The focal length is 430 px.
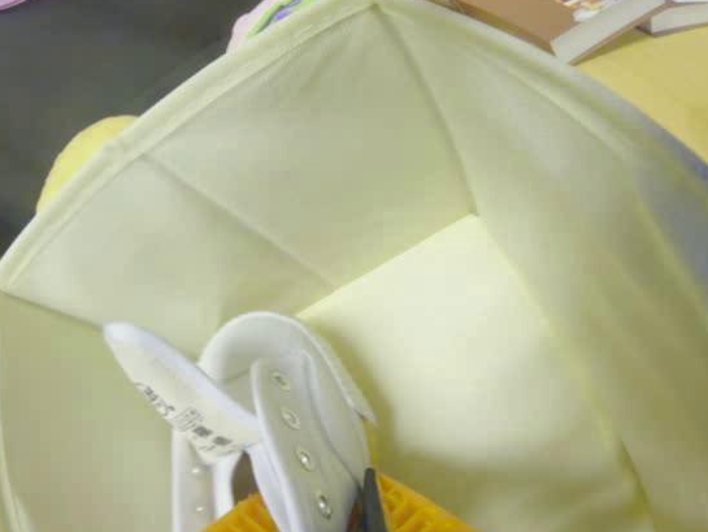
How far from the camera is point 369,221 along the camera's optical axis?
0.203 meters

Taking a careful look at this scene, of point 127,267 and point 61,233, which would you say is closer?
point 61,233

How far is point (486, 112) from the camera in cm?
11.6

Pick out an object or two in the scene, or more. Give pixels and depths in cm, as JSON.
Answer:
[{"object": "open storage box", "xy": [594, 267], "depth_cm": 11.1}]

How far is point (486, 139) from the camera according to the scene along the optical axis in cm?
13.5

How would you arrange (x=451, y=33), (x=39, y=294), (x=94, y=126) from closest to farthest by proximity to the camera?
(x=451, y=33) → (x=39, y=294) → (x=94, y=126)

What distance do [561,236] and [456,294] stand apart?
0.098m

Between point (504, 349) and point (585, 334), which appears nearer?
point (585, 334)

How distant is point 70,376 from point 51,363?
12 mm

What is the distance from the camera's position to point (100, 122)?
0.341m

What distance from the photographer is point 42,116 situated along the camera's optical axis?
1.754ft

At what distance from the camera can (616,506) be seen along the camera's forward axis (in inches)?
5.50

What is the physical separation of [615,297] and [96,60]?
2.419 feet

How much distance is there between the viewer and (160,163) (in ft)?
0.422

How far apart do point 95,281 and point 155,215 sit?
0.160ft

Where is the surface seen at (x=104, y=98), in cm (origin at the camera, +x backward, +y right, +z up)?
(-57.0, -40.2, 33.8)

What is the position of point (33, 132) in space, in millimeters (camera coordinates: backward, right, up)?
(-547, -540, 293)

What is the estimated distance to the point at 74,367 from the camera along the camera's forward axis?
160mm
